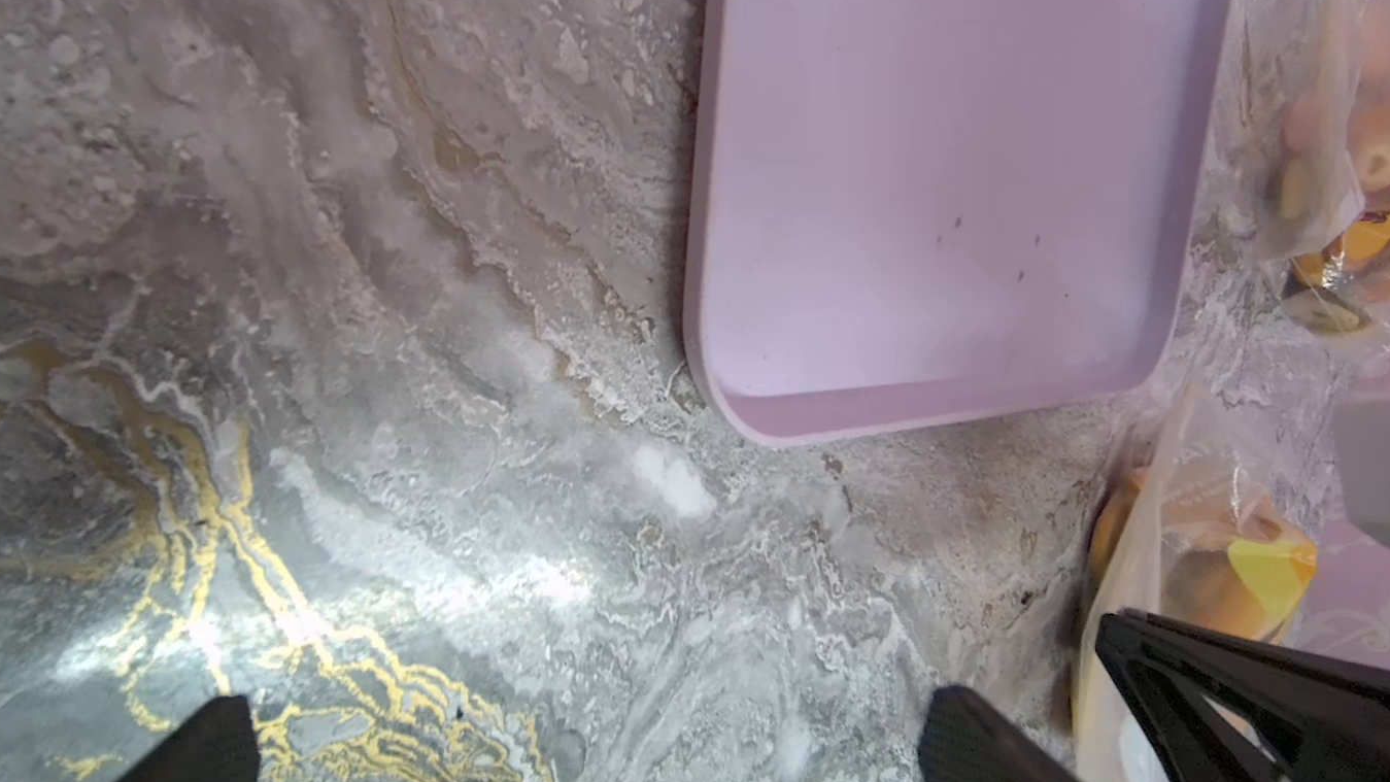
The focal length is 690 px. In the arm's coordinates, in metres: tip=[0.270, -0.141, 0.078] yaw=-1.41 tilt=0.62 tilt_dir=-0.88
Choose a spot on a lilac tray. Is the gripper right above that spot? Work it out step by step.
Lilac tray: pixel (961, 68)
Spot straight below the gripper: (431, 532)
Gap right in the image ≈ 0.175 m
Gap up in the image ≈ 0.105 m
Image right, in the arm's axes = (cos(yaw), sin(yaw)) = (cos(-1.41), sin(-1.41)) = (0.160, -0.987)
Image up, in the arm's axes = (-sin(yaw), cos(yaw)) = (0.987, 0.160)
Move = gap right * image right + gap up * image up = 0.175 * (0.160, -0.987) + 0.105 * (0.987, 0.160) = (0.132, -0.156) m
New position = tip + move = (0.270, -0.141) + (0.132, -0.156) = (0.402, -0.297) m
Distance to move = sqrt(0.132^2 + (-0.156)^2) = 0.204 m
Lined up (within 0.02 m)? 0.204 >= 0.02, so no
